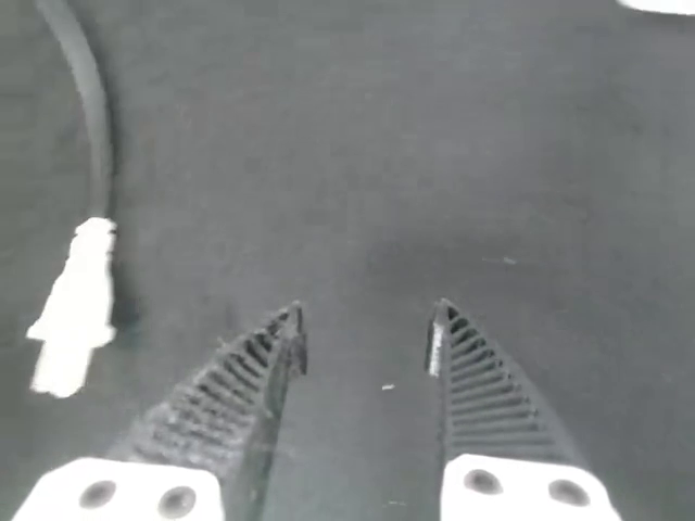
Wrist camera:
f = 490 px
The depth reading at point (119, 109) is 158 mm.
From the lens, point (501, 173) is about 162 mm away.
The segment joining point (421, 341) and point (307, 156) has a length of 70 mm.
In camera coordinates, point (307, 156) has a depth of 160 mm.
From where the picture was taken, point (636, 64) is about 166 mm away.
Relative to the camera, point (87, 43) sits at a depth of 158 mm.
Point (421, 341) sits 159 mm from the camera.
